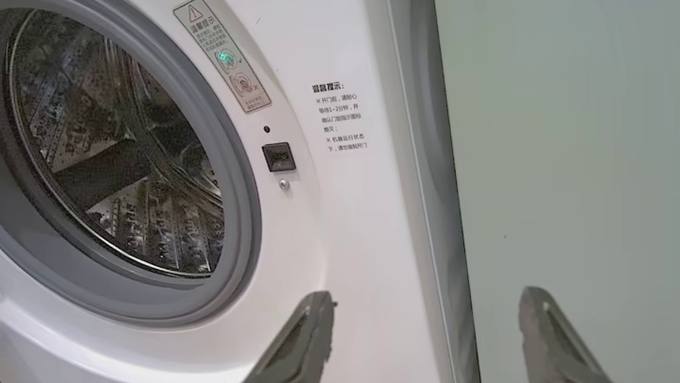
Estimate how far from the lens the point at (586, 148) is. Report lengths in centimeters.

~28.5 cm

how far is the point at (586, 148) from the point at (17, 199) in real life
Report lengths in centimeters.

~56.5 cm

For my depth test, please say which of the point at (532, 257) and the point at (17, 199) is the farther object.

The point at (17, 199)

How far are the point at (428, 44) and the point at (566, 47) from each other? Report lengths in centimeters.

~8.6 cm

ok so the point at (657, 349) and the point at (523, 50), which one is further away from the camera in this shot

The point at (657, 349)

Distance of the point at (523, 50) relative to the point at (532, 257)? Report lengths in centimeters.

~15.2 cm

